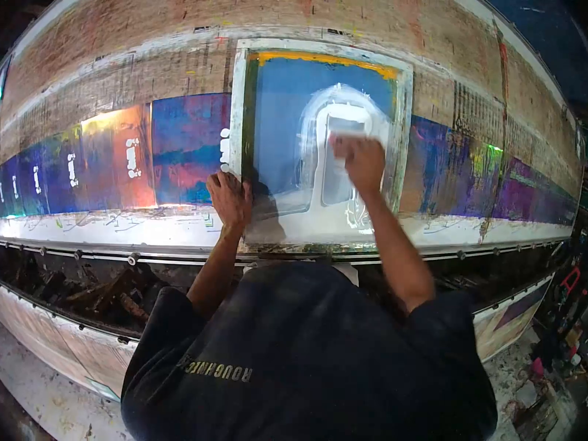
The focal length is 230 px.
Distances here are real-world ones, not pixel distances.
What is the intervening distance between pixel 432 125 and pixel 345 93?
1.009 feet

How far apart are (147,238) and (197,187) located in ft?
0.782

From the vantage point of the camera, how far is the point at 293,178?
578 mm

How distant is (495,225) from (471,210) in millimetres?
234

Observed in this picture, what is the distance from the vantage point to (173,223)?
584mm

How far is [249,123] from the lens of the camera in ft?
1.656

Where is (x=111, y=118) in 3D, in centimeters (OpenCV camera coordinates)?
(-52.3, -30.0, 44.1)

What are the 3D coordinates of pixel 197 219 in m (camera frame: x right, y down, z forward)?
(-0.268, -0.003, 0.591)

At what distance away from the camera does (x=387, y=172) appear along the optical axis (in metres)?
0.589

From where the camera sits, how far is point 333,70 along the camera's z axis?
0.476 meters

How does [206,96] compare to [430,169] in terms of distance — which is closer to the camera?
[206,96]

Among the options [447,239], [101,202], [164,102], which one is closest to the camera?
[164,102]

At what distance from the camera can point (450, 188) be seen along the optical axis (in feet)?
2.083

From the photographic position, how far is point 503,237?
723mm

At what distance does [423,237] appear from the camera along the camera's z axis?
68.9 cm

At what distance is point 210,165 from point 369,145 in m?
0.392

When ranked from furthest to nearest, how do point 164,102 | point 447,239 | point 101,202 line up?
point 447,239, point 101,202, point 164,102

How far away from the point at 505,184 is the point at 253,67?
107.0 centimetres

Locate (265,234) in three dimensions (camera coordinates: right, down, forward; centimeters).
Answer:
(-7.8, 3.8, 61.3)

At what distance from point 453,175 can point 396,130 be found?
0.287 metres

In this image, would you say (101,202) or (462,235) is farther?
(462,235)

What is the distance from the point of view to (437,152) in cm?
59.9

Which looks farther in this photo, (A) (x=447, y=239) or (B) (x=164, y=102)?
(A) (x=447, y=239)
